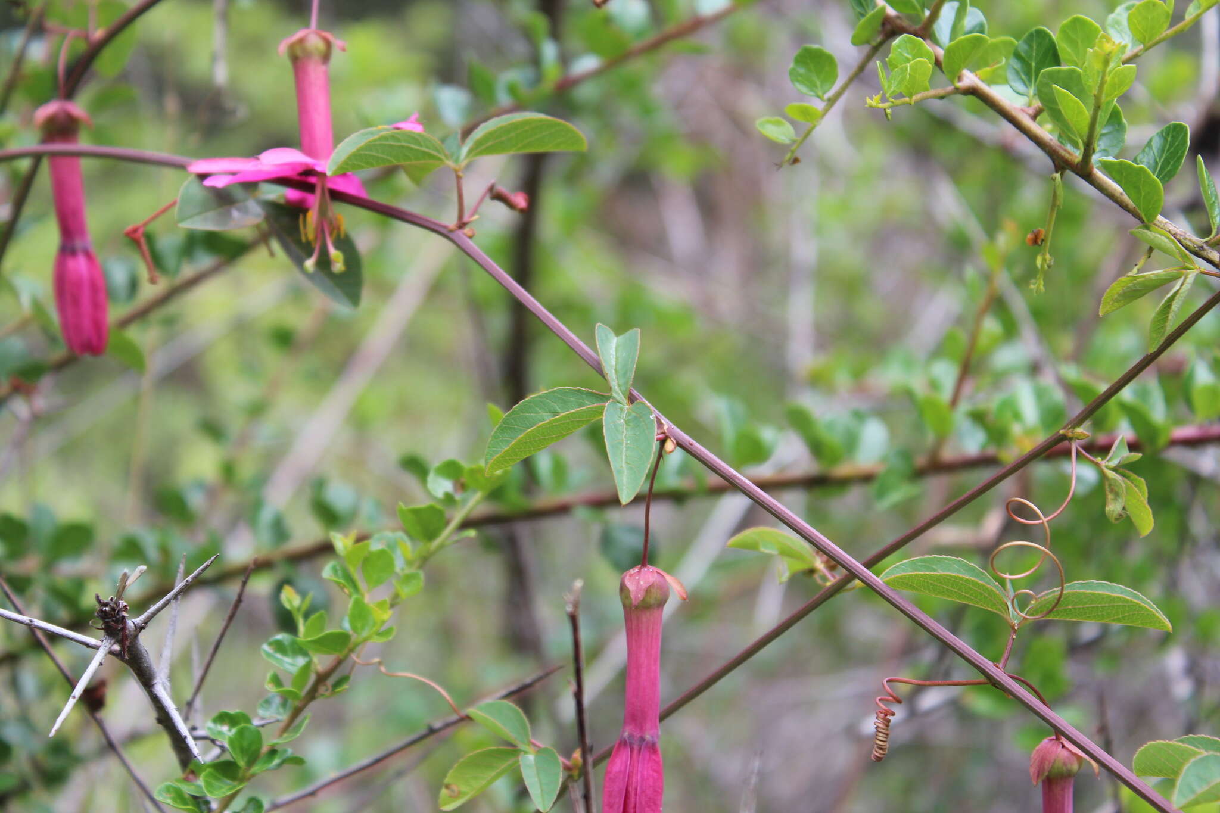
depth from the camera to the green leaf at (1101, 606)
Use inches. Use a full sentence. The distance between the lens and the green leaf at (1101, 606) is 11.4 inches.
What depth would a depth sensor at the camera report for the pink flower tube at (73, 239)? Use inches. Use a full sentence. Seen from the camera, the pink flower tube at (73, 239) lies at a depth of 14.4 inches.
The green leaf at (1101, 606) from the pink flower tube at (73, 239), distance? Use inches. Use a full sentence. The straight-line distance between the green leaf at (1101, 606) and the pink flower tube at (73, 239) is 12.2 inches.
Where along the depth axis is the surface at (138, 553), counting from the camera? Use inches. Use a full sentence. The picture puts the surface at (138, 553) at a depth of 18.5 inches.
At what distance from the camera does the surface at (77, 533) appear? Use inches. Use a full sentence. The distance between the lens and the surface at (77, 533) is 18.3 inches.
